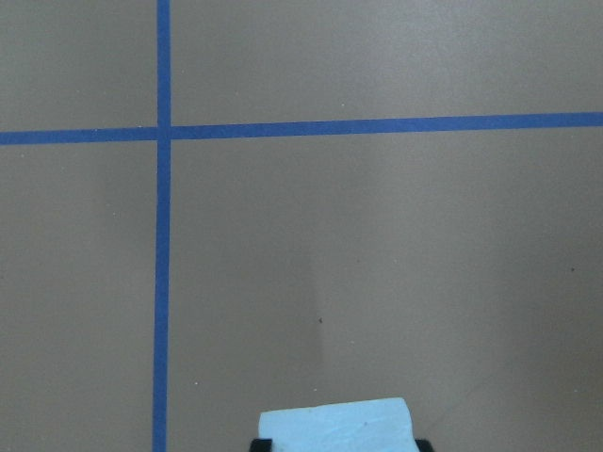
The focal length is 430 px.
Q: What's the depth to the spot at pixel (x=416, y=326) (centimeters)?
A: 29.9 centimeters
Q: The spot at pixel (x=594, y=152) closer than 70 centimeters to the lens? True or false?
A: True
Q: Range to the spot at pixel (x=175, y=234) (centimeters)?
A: 31.3 centimeters
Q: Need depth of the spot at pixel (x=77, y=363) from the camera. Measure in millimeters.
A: 311 millimeters
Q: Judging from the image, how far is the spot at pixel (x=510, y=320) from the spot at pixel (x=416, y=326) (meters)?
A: 0.063 meters
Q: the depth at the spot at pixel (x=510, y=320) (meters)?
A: 0.295 meters
